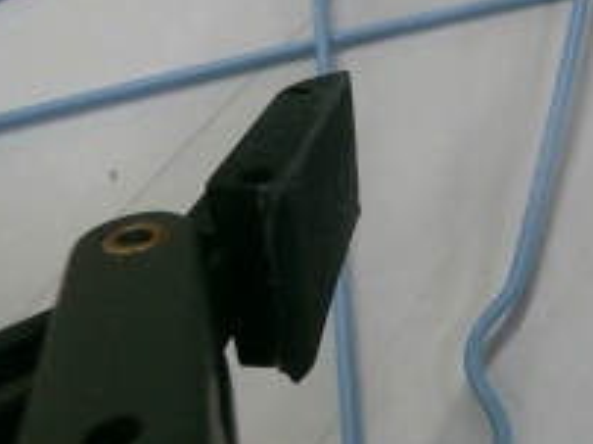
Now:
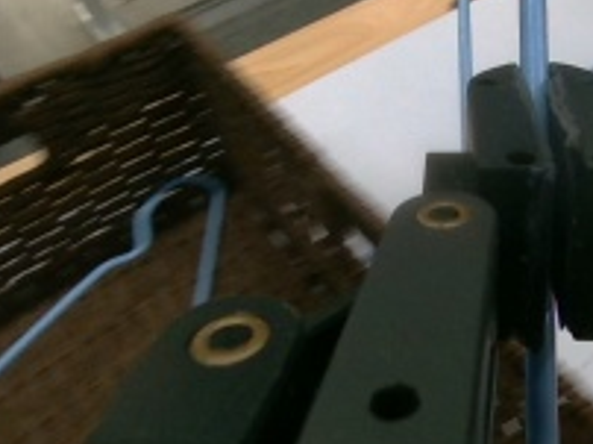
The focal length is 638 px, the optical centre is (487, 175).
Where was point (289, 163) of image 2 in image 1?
out of view
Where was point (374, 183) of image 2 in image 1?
out of view
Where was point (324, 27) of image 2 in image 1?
out of view
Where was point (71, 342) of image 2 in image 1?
out of view
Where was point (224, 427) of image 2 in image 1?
on the gripper
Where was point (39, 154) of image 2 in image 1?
out of view
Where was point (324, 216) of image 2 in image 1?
out of view
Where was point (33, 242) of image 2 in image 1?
out of view
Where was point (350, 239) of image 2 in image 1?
out of view
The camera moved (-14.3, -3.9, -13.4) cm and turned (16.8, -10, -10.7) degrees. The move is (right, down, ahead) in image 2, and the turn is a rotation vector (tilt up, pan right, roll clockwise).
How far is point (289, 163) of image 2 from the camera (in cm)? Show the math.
Match in image 1: out of view, so can't triangulate
Depth ≈ 29.9 cm
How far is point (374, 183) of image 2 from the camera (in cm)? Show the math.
Match in image 1: out of view, so can't triangulate
Depth ≈ 41.2 cm
